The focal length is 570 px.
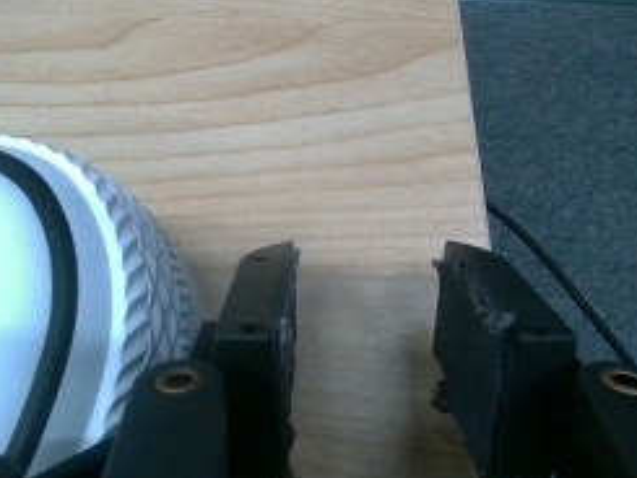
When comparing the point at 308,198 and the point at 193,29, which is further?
the point at 193,29

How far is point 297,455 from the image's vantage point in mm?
102

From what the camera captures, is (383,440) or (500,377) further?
(383,440)

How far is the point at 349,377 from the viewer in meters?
0.11

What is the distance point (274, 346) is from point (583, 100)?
105.9 centimetres

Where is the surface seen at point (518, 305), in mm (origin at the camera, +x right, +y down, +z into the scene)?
(27, 9, 76)

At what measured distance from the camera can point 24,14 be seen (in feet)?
0.56

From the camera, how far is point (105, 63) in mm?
160

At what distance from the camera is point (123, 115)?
0.488 ft

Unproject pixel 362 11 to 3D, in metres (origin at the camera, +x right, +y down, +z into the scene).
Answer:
(0.013, -0.068, 0.172)

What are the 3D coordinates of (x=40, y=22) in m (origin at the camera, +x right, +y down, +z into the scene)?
(-0.083, -0.065, 0.170)

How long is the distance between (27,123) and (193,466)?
12.4 centimetres

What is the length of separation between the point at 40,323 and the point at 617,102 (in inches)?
43.07

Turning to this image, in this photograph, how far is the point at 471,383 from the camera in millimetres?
79

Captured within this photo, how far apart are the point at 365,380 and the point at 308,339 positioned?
0.56 inches

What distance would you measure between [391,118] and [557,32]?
3.603 feet

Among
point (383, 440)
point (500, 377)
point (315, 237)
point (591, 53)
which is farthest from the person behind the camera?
point (591, 53)

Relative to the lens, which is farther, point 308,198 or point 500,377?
point 308,198

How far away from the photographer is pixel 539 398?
7.1 centimetres

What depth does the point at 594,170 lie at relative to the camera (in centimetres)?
90.5

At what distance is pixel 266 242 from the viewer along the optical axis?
0.420 feet

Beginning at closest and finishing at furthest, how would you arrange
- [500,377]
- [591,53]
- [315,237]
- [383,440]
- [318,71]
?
[500,377] < [383,440] < [315,237] < [318,71] < [591,53]

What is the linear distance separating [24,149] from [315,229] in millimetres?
62
